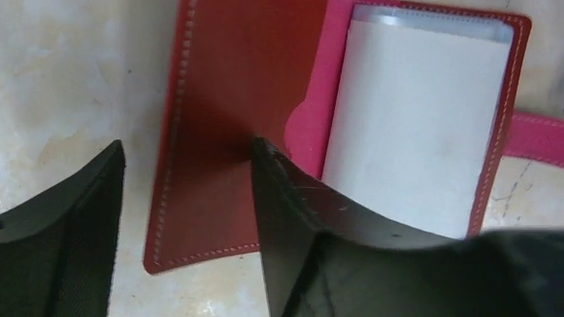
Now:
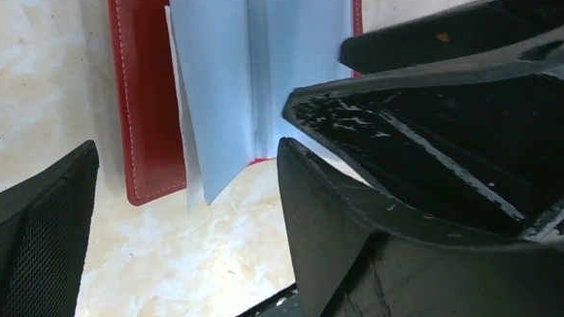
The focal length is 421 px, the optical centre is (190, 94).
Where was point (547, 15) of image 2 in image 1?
out of view
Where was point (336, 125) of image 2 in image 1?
moved
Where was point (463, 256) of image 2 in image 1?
on the gripper
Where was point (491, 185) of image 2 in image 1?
moved
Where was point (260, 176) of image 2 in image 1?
hidden
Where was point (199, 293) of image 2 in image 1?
out of view
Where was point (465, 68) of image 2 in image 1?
moved
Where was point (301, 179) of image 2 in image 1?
on the gripper
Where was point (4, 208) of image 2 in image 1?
on the gripper
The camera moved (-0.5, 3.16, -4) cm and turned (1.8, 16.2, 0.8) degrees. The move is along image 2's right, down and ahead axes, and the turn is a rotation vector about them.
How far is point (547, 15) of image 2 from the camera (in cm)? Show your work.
Same point in image 1: out of view, so can't triangulate
Estimated depth ~ 15.4 cm
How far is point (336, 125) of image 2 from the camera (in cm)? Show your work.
Same point in image 1: it moved, so can't triangulate
Estimated depth ~ 14.5 cm
